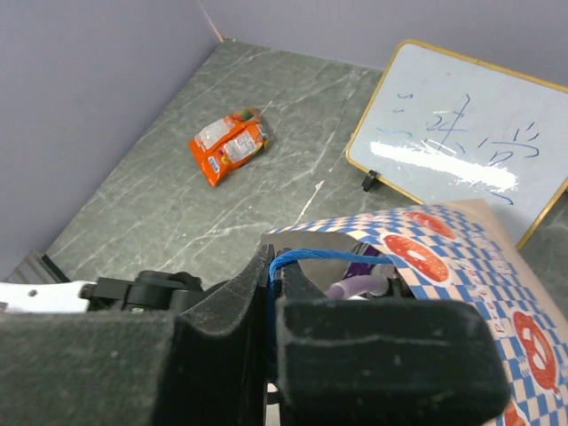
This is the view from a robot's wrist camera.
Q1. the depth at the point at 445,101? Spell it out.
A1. fifty centimetres

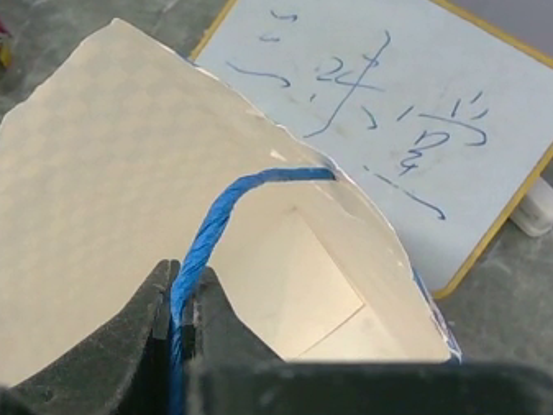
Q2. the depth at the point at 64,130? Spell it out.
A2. twenty-six centimetres

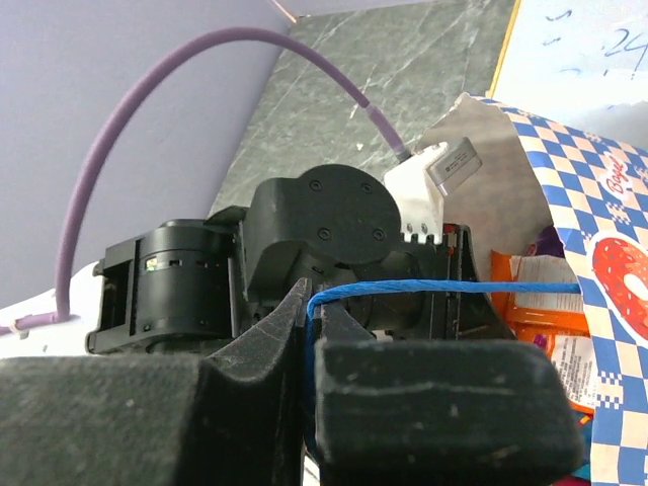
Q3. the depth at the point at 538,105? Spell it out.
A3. forty-five centimetres

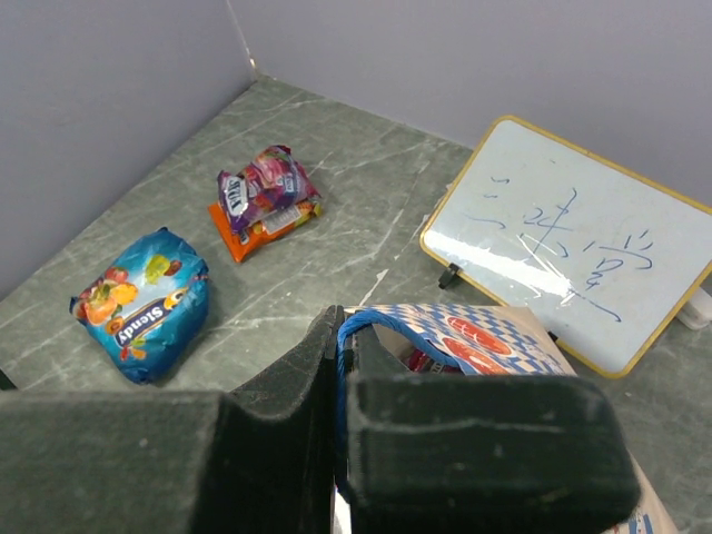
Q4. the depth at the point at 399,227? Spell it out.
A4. sixty-seven centimetres

